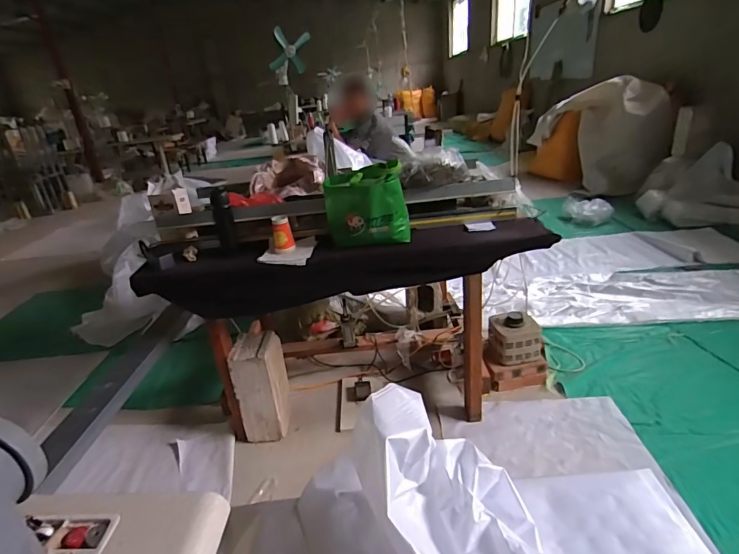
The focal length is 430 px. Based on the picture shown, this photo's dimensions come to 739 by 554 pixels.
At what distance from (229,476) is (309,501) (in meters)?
0.891

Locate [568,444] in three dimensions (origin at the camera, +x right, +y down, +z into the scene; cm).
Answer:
(69.7, 59.1, 156.4)

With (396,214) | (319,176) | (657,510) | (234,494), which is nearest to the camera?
(657,510)

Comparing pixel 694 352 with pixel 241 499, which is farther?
pixel 694 352

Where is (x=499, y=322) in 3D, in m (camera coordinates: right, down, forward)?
(0.555, 0.197, 1.889)

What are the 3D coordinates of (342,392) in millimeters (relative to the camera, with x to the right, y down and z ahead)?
(-125, 512, 1904)

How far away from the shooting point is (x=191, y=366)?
2159 mm

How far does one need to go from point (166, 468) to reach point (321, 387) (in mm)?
708

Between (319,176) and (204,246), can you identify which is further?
(319,176)

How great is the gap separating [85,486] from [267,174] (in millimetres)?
1359

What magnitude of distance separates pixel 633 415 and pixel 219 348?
1567mm

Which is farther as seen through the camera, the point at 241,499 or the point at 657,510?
the point at 241,499

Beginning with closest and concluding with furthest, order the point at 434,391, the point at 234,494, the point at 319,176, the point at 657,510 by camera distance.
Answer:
1. the point at 657,510
2. the point at 234,494
3. the point at 319,176
4. the point at 434,391

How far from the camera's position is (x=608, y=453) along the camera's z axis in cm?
153.3

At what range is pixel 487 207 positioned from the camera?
153.1 centimetres

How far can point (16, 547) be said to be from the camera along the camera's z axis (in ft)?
1.325

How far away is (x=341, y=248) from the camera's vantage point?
1361mm

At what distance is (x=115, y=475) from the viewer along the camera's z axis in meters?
1.540

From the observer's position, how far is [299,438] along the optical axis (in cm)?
170.1

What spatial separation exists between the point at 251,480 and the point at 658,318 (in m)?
2.089

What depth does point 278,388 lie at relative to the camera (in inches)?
64.51

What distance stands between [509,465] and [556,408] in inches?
14.46

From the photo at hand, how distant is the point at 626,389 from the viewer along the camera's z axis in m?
1.842
